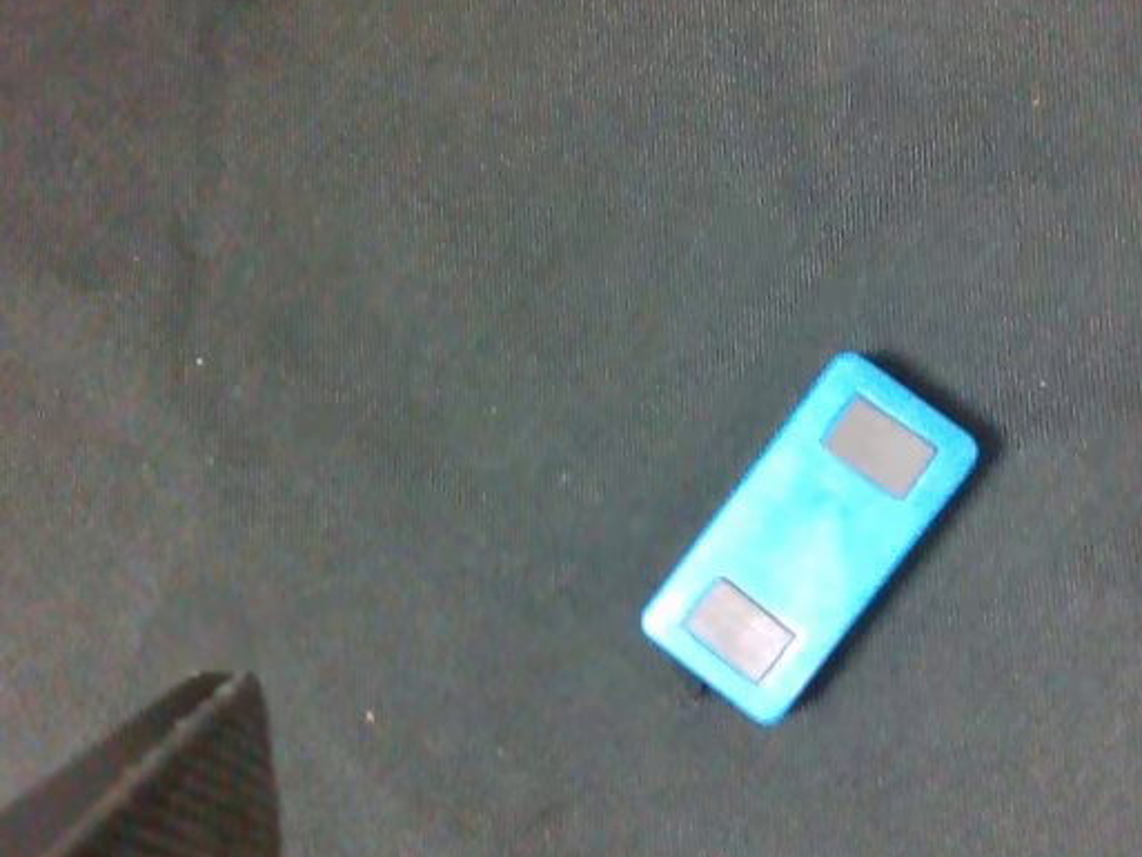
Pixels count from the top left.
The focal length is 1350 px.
the blue rectangular box - width	5.5 cm
length (the blue rectangular box)	11.2 cm
distance camera to the blue rectangular box	41.4 cm
